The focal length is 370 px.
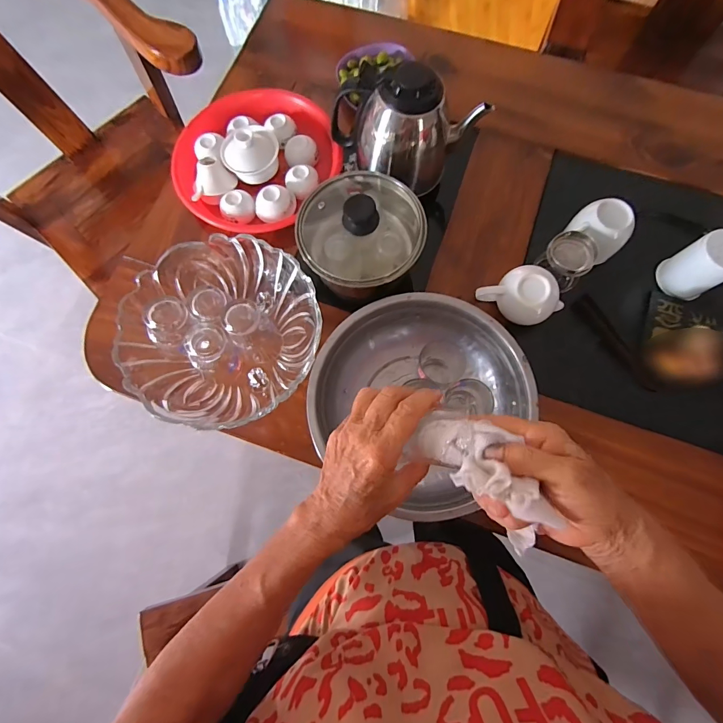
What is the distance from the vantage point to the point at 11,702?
1.070m

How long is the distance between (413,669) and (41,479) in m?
1.387

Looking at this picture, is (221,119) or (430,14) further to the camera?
(430,14)

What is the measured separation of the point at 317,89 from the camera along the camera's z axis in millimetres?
649

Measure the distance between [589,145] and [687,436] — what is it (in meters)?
0.458

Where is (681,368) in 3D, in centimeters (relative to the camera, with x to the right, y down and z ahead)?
(42.0, 1.1, 48.5)

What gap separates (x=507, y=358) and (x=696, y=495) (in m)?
0.295

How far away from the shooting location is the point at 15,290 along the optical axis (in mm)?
1441

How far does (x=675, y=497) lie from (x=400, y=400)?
42.2 cm

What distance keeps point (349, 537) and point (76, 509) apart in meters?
1.293

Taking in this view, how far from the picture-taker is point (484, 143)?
603 millimetres

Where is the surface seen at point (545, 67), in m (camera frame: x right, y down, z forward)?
(0.315, -0.500, 0.644)

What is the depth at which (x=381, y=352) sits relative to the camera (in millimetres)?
502

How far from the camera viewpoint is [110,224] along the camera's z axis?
1003 mm

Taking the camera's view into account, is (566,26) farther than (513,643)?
Yes

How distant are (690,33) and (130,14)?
1.374 meters

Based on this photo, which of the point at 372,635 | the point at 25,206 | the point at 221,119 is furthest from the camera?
the point at 25,206

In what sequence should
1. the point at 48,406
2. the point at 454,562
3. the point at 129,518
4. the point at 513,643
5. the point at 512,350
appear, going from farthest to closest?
the point at 48,406
the point at 129,518
the point at 512,350
the point at 454,562
the point at 513,643

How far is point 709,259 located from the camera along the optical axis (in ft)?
1.548

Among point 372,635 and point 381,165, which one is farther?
point 381,165

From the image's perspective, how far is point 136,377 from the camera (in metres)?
0.435

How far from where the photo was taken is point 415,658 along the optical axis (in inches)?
10.78

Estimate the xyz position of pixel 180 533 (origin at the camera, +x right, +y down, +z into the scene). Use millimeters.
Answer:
(-563, 540, 1163)
